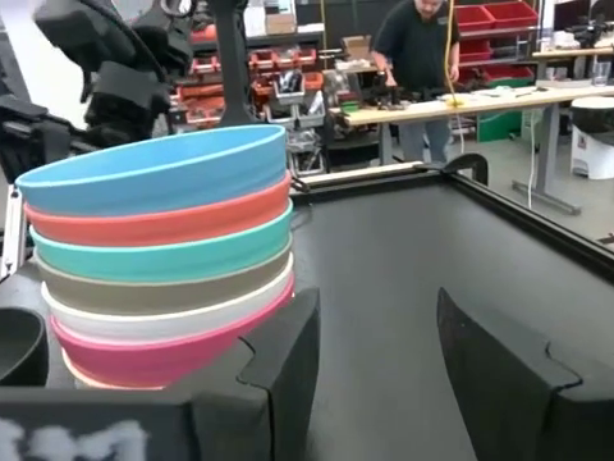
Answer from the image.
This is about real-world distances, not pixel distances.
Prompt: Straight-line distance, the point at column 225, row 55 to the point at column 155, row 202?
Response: 0.6 m

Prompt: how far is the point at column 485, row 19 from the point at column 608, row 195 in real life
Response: Around 2.5 m, point to point.

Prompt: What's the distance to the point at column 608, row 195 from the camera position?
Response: The depth is 2.7 m.

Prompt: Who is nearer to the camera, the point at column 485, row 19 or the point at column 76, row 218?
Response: The point at column 76, row 218 is in front.

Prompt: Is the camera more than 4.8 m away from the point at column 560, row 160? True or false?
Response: false

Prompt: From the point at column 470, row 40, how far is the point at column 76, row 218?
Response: Just about 5.0 m.

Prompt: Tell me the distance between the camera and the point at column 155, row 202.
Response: About 0.2 m from the camera.

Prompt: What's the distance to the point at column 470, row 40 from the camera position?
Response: About 4.3 m.

